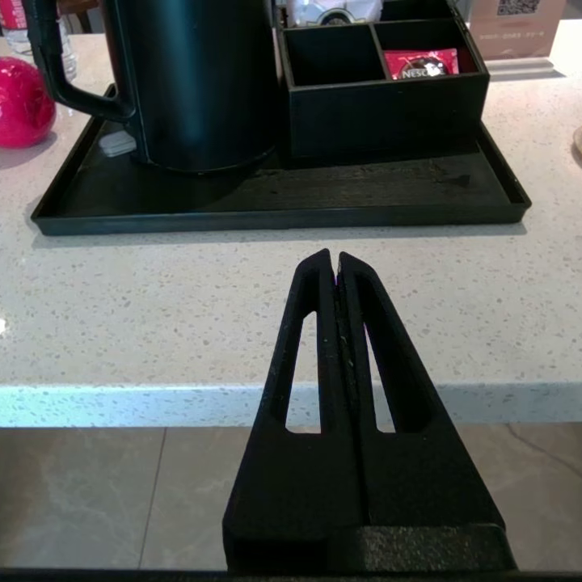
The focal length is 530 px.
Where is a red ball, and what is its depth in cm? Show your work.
Location: (6, 102)
Endpoints: (6, 56), (6, 147)
Apparent size = 147 − 56 = 91 px
Real size ≈ 7.7 cm
Distance from the camera = focal length × real size / apparent size = 530 × 7.7 / 91 = 44.8 cm
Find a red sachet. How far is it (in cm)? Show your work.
Location: (412, 63)
Endpoints: (387, 64), (458, 62)
Apparent size = √((458 − 387)² + (64 − 62)²) = 71 px
Real size ≈ 6.2 cm
Distance from the camera = focal length × real size / apparent size = 530 × 6.2 / 71 = 46.3 cm
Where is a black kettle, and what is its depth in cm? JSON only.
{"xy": [193, 103], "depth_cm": 39.7}
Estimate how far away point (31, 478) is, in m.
1.159
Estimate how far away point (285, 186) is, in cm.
42.4
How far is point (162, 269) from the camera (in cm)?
36.0
